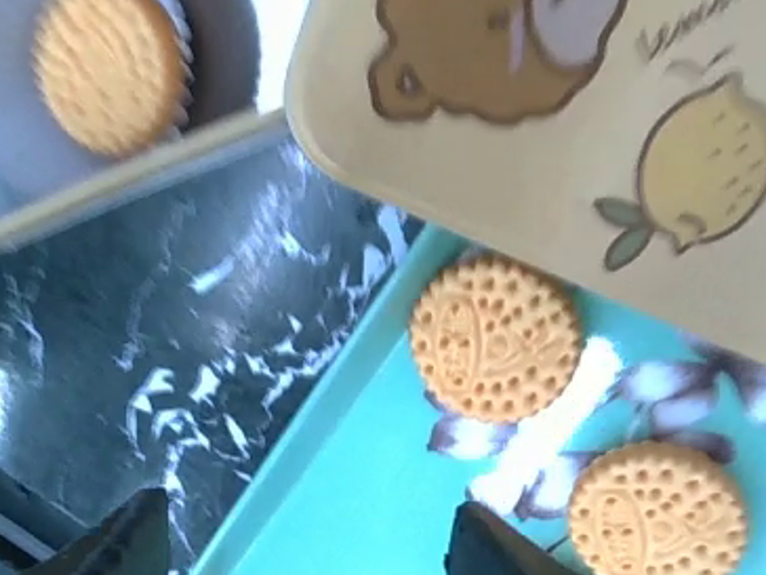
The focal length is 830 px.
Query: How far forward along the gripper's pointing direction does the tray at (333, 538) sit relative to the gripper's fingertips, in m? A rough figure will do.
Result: 0.07m
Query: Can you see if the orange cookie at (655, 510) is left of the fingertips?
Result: No
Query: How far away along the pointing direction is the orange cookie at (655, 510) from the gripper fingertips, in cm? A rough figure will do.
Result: 4cm
